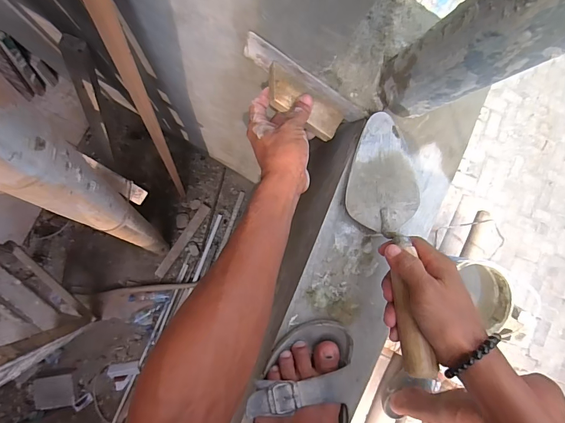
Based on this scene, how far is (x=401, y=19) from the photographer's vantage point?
0.416 metres

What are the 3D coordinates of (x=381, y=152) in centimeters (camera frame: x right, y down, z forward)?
(11.4, -6.8, 41.5)

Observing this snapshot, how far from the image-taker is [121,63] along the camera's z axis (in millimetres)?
538

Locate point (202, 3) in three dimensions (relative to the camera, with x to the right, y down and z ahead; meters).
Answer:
(-0.086, -0.225, 0.388)

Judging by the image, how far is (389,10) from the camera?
41.4cm

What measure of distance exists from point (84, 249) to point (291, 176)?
1800 mm

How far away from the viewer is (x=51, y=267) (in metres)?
1.803

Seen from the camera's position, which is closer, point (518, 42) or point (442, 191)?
point (518, 42)

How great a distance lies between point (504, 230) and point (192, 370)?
2.727 metres

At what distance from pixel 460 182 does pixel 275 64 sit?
231.5 centimetres

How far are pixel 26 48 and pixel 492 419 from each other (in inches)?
73.53

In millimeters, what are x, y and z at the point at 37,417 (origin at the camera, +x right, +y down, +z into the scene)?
(-1217, 1026, 1784)

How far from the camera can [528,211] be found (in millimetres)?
2467

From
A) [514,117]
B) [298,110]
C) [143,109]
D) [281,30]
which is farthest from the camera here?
[514,117]

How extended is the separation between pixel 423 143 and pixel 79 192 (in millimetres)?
442

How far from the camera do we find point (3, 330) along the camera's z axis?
32.79 inches

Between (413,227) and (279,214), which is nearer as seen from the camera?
(279,214)

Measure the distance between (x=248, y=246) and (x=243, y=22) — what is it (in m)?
0.237

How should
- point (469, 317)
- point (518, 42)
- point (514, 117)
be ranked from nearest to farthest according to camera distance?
point (518, 42)
point (469, 317)
point (514, 117)

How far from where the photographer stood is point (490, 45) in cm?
25.9

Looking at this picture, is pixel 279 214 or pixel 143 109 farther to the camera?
pixel 143 109

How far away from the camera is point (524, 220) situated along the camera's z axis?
8.120 ft

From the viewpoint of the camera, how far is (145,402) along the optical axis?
0.256m
